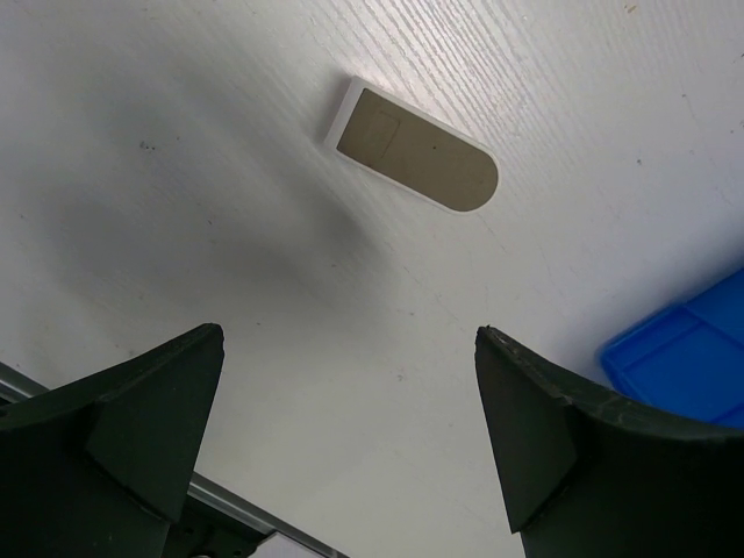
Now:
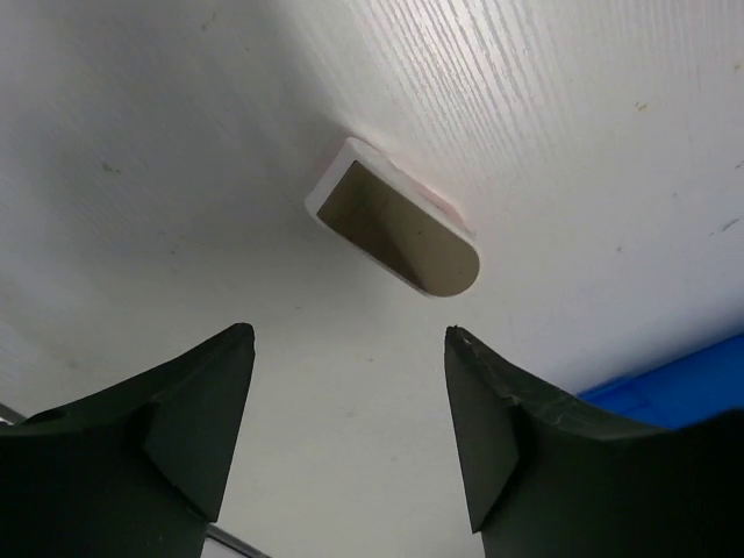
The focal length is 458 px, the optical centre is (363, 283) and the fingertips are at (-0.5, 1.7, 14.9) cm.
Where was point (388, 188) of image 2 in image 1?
[399, 109]
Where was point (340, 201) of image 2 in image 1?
[356, 130]
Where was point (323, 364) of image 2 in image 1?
[366, 322]
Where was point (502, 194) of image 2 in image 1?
[511, 119]
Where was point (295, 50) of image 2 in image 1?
[294, 6]
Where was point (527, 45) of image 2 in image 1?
out of view
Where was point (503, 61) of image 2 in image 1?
out of view
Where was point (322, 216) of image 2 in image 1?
[342, 148]
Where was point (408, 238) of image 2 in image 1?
[424, 156]
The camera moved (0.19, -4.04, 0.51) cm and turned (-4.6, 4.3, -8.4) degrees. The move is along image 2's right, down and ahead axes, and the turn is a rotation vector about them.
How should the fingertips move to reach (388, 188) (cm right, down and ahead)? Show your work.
Same point in image 1: (399, 109)
Lens distortion: small
Corrected for the turn = (399, 109) rotated by (4.6, -4.3, 8.4) degrees = (394, 72)
Parallax in y = 72 - 188 = -116 px
Pixels from centre = 72 - 283 = -211 px
Depth = (focal length * move down - pixels from centre * move ahead) / parallax = (458 * (-4.04) - (-211) * 0.51) / (-116) = (-1850.32 - (-107.61)) / (-116) = -1742.71 / (-116) = 15.0 cm
Right of the camera = (x - centre x) * depth / focal length = (388 - 363) * 15.0 / 458 = 0.8 cm
Down from the camera = (y - centre y) * depth / focal length = (188 - 283) * 15.0 / 458 = -3.1 cm
Offset = (right, down, depth) - fingertips = (0.8, -3.1, 15.0) - (-0.5, 1.7, 14.9) = (1.3, -4.8, 0.1) cm
Would closing now pinch that exact spot? no
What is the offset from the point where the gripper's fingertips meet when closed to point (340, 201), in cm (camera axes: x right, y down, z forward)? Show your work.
Same point in image 1: (356, 130)
Lens distortion: small
Corrected for the turn = (356, 130) rotated by (4.6, -4.3, 8.4) degrees = (347, 86)
Parallax in y = 86 - 201 = -115 px
Pixels from centre = 86 - 283 = -197 px
Depth = (focal length * move down - pixels from centre * move ahead) / parallax = (458 * (-4.04) - (-197) * 0.51) / (-115) = (-1850.32 - (-100.47)) / (-115) = -1749.85 / (-115) = 15.2 cm
Right of the camera = (x - centre x) * depth / focal length = (340 - 363) * 15.2 / 458 = -0.8 cm
Down from the camera = (y - centre y) * depth / focal length = (201 - 283) * 15.2 / 458 = -2.7 cm
Offset = (right, down, depth) - fingertips = (-0.8, -2.7, 15.2) - (-0.5, 1.7, 14.9) = (-0.3, -4.4, 0.3) cm
Would closing now pinch that exact spot? no
